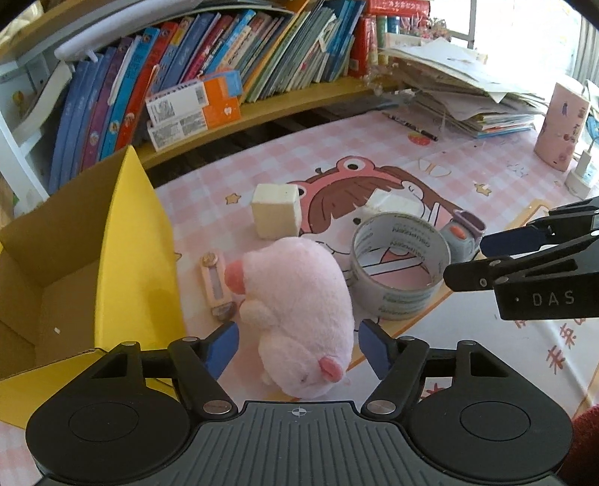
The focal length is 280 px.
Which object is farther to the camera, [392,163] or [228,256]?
[392,163]

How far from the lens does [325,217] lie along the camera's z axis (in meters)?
0.294

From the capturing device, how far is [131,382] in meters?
0.063

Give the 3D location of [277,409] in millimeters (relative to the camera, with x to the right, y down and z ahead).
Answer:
(-6, 36, 60)

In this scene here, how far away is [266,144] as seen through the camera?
40.5 centimetres

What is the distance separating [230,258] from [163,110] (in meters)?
0.247

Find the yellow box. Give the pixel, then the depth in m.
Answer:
(124, 262), 0.151 m

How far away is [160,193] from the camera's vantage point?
355 millimetres

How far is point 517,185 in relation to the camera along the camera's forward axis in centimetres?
31.0

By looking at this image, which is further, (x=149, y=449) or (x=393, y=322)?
(x=393, y=322)

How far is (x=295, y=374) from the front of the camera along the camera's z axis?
15.3cm

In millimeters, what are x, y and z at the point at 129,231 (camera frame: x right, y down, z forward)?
(-123, -19, 173)

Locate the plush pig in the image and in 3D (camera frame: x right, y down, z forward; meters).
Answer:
[300,322], at (0.000, 0.037, 0.160)

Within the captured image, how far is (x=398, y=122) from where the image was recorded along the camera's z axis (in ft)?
1.398

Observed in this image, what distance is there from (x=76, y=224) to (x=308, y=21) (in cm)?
48.0

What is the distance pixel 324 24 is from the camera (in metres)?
0.374

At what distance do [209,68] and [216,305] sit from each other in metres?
0.370

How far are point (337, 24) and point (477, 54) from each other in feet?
1.187

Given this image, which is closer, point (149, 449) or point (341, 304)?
point (149, 449)
